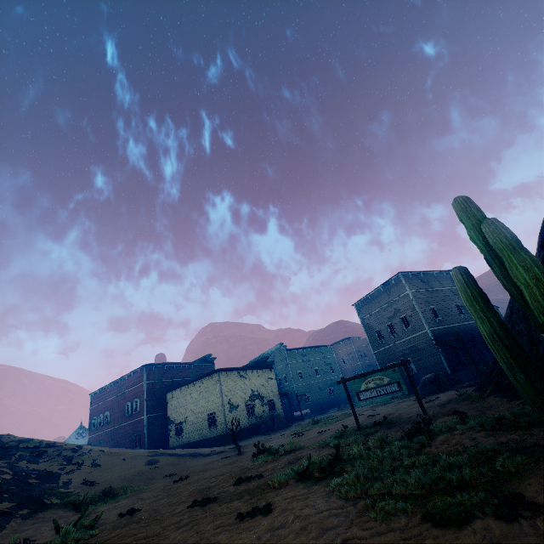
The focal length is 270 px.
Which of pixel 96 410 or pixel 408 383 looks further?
pixel 96 410

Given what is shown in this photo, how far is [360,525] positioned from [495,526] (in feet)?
5.12

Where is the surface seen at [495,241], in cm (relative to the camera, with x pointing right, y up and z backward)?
(327, 44, -397)

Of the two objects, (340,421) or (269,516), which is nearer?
(269,516)

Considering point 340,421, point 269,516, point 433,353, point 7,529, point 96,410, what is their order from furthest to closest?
1. point 96,410
2. point 433,353
3. point 340,421
4. point 7,529
5. point 269,516

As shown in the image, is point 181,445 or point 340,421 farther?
point 181,445

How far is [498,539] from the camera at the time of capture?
2.67 meters

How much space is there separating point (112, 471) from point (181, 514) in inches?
515

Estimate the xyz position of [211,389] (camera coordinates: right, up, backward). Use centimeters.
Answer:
(-681, -1320, -3050)

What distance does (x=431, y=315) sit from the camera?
26516mm

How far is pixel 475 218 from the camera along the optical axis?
4.70m

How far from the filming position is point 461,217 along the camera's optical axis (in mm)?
4875

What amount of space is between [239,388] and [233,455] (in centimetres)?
1611

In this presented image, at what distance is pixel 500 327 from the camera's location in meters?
4.23

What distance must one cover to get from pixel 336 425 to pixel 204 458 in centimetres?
852

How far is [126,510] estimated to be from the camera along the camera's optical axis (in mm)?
8539

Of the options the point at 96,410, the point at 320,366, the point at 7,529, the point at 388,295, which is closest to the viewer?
the point at 7,529

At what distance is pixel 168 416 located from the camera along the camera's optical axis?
33875mm

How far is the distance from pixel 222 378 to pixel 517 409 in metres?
27.9

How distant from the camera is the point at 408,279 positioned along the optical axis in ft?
92.3

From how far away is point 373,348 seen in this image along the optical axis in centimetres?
3164

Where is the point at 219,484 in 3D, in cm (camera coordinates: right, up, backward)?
(-167, -682, -871)

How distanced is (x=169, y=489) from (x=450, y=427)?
396 inches
